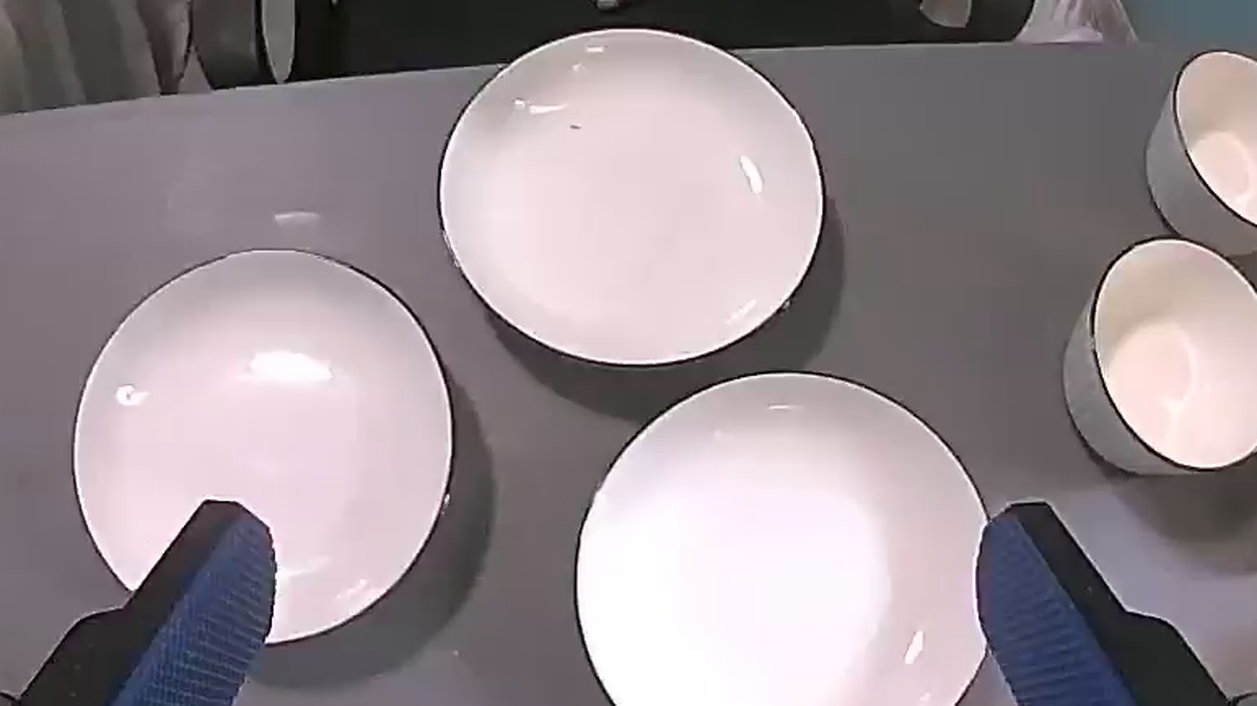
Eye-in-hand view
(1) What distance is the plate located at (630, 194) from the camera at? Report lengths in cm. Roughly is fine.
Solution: 45 cm
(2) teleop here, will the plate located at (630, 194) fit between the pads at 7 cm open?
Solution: no
